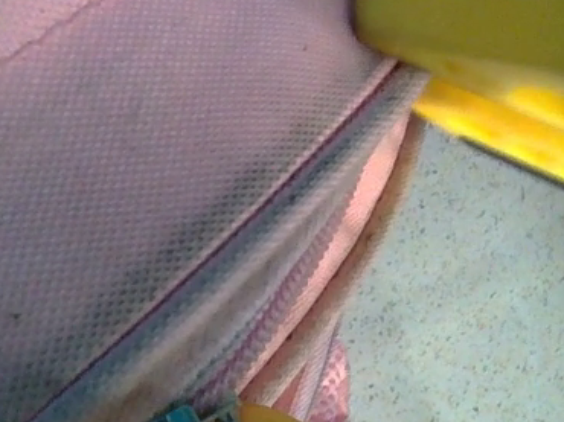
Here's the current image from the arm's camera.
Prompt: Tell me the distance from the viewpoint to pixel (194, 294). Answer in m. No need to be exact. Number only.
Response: 0.07

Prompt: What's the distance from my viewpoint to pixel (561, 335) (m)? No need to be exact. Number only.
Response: 0.39

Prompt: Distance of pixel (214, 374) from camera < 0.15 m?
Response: yep

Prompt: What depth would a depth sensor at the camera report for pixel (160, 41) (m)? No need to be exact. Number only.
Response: 0.08

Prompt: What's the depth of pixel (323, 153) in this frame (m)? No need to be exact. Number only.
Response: 0.08

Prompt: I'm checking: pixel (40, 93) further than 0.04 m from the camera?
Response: yep

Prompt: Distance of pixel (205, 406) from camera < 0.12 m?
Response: yep

